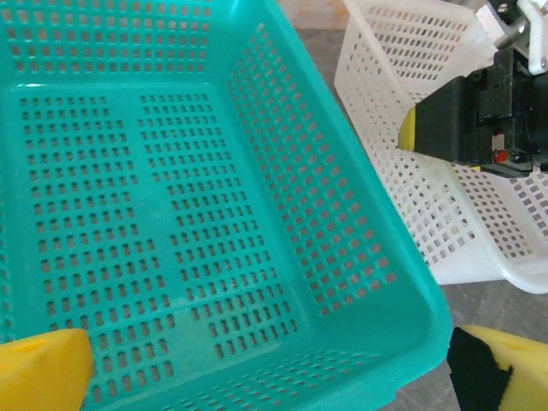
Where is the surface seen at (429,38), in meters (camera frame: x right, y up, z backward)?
(0.194, 0.209, -0.464)

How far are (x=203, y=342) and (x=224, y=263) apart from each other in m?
0.063

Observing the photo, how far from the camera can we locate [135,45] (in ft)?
1.074

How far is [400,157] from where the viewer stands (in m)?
0.348

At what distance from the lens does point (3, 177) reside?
26.1 cm

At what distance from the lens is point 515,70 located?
21.8 centimetres

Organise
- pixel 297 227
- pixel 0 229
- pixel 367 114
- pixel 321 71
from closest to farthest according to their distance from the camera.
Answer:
pixel 0 229
pixel 297 227
pixel 367 114
pixel 321 71

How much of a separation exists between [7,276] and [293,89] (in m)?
0.241

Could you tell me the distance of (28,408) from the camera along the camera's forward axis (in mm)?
70

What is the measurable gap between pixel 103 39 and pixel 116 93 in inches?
1.88

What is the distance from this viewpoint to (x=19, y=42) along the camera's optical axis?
287mm

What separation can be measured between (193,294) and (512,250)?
14.04 inches

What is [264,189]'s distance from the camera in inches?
13.05

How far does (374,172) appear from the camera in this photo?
10.03 inches

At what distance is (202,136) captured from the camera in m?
0.349

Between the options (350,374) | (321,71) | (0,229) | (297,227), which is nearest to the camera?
(350,374)

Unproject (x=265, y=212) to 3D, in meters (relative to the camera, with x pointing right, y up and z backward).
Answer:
(-0.008, -0.007, -0.329)

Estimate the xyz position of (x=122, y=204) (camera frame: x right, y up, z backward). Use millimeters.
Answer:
(-120, 1, -286)

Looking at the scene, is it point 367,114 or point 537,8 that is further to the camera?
point 367,114

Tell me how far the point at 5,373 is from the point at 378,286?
8.50 inches

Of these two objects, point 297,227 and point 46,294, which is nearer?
point 46,294

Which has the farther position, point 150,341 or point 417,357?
point 150,341

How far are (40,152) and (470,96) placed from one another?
0.323m
